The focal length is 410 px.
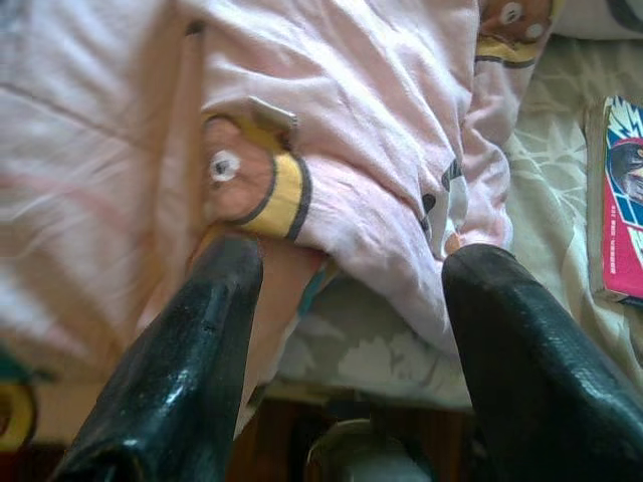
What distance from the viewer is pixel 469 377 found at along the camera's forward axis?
0.090m

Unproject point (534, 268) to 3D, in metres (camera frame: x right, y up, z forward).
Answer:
(0.141, -0.017, 0.270)

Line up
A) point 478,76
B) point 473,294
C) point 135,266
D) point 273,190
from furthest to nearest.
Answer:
point 478,76 > point 135,266 > point 273,190 > point 473,294

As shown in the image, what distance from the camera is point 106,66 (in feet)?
0.795

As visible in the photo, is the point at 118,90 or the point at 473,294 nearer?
the point at 473,294

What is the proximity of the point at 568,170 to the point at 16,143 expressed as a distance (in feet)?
1.157

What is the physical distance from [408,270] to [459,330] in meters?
0.097

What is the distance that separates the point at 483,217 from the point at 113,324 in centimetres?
22.5

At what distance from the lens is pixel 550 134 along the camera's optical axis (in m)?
0.296

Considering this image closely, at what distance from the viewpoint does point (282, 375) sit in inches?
10.81

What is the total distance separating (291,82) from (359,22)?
0.194 feet

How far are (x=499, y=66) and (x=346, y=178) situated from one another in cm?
16.1

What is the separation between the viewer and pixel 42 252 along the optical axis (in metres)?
0.220

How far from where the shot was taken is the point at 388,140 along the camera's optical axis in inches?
7.68

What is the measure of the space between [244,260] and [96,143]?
0.192 metres

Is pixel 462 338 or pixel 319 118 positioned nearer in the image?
pixel 462 338

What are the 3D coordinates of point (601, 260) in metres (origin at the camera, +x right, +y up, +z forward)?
(0.185, -0.012, 0.269)

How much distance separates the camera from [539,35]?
0.263 metres

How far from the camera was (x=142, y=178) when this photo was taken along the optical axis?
0.227 m

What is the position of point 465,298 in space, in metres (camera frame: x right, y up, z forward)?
(0.032, -0.013, 0.091)

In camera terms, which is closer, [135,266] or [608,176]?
[135,266]

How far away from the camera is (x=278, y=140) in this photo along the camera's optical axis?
169 millimetres

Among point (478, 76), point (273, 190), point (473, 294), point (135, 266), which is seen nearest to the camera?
point (473, 294)
